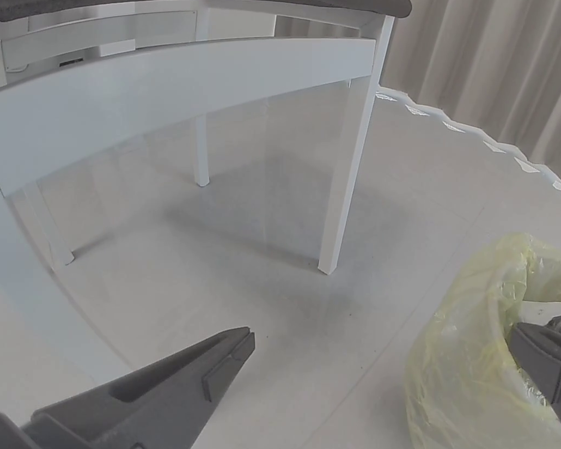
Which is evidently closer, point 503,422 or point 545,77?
point 503,422

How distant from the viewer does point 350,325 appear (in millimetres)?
450

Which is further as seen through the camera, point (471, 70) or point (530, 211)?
point (471, 70)

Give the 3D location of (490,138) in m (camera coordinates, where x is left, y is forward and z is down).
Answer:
(-0.958, 1.021, -0.394)

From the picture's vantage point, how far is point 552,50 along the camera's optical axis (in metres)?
0.627

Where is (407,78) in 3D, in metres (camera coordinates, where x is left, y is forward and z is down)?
(-0.623, 1.236, -0.762)

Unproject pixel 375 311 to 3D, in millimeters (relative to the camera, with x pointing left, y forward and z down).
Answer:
(-157, 465, 156)

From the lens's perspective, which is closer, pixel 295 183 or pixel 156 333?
pixel 156 333

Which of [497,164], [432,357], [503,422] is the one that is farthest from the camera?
[497,164]

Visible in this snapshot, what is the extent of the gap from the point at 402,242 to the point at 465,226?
0.205 metres

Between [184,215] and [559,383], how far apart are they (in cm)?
63.8

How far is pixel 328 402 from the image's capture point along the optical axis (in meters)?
0.365

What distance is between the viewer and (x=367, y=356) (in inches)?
16.18

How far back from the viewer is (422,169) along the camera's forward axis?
2.650ft

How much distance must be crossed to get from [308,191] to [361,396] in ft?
1.551

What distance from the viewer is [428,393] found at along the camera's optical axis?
0.742 feet

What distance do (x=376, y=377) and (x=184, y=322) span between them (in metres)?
0.303

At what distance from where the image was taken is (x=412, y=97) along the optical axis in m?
1.228

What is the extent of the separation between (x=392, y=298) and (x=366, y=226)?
0.627 ft

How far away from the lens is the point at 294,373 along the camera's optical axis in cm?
39.7

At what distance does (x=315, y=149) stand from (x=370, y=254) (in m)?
0.424

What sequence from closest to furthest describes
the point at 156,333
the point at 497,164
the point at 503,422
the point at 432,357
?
the point at 503,422
the point at 432,357
the point at 156,333
the point at 497,164

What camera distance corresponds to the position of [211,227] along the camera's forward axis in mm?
599
